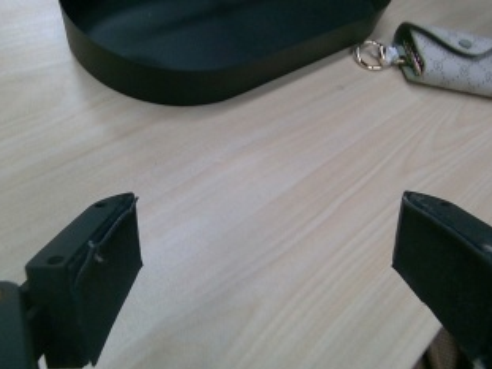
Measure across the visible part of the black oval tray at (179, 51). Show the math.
True size ≈ 19.5 cm
Edge pixels: (73, 52), (334, 52)
Apparent size = 334 - 73 = 261 px
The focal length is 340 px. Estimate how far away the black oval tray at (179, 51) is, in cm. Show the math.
Distance from the camera = focal length × true size / apparent size = 340 × 19.5 / 261 = 25.4 cm
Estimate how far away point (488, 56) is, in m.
0.29
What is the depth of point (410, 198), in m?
0.09
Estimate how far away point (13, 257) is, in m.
0.16
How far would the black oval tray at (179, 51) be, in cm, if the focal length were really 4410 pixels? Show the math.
Distance from the camera = focal length × true size / apparent size = 4410 × 19.5 / 261 = 329.5 cm
